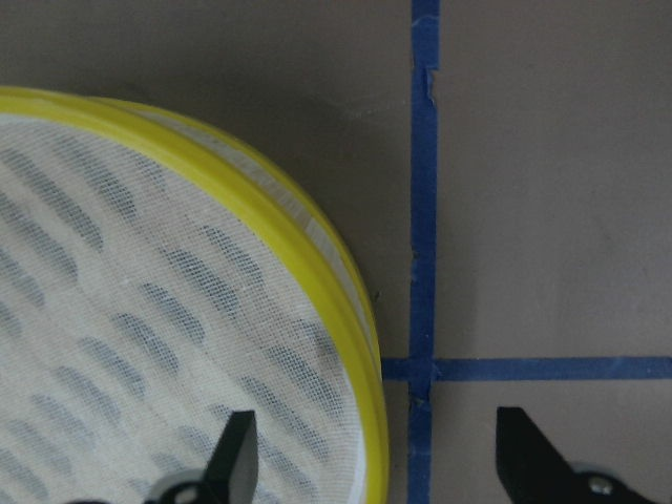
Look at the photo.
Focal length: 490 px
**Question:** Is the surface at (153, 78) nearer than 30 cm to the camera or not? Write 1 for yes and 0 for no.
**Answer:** 1

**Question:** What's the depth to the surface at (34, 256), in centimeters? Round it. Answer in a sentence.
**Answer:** From the viewpoint of this photo, the surface at (34, 256) is 17 cm away.

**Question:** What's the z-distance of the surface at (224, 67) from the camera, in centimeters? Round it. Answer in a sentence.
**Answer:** The surface at (224, 67) sits 18 cm from the camera.

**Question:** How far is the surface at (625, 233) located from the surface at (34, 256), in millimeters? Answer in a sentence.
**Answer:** The surface at (625, 233) and the surface at (34, 256) sit about 216 mm from each other.

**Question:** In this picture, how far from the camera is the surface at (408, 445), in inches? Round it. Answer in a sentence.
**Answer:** The surface at (408, 445) sits 8 in from the camera.

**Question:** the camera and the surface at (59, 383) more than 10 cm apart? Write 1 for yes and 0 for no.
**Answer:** 1

